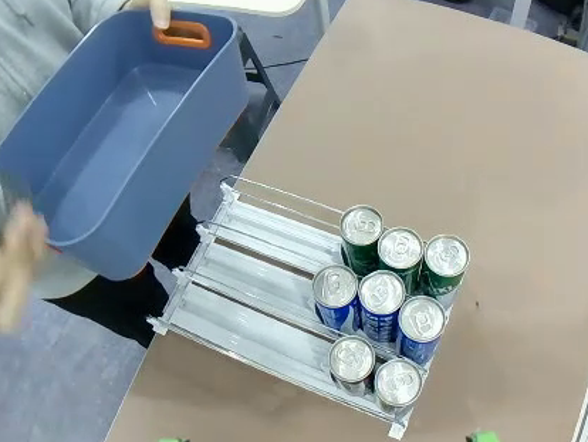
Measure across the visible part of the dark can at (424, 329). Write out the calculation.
True size ≈ 4.6 cm
Opposite edges: (399, 322), (440, 335)
Apparent size = √((440 - 399)² + (335 - 322)²) = 43 px
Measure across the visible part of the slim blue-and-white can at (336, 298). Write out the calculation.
True size ≈ 4.5 cm
Opposite edges: (314, 300), (356, 298)
Apparent size = √((356 - 314)² + (300 - 298)²) = 42 px
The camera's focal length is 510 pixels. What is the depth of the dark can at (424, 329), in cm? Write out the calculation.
Depth = focal length × true size / apparent size = 510 × 4.6 / 43 = 54.6 cm
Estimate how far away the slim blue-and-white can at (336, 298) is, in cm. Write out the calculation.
Depth = focal length × true size / apparent size = 510 × 4.5 / 42 = 54.6 cm
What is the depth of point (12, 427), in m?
1.57
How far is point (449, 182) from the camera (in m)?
0.76
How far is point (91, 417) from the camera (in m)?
1.57
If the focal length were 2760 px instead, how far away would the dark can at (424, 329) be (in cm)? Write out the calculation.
Depth = focal length × true size / apparent size = 2760 × 4.6 / 43 = 295.3 cm
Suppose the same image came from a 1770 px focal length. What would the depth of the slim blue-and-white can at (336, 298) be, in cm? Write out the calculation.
Depth = focal length × true size / apparent size = 1770 × 4.5 / 42 = 189.6 cm
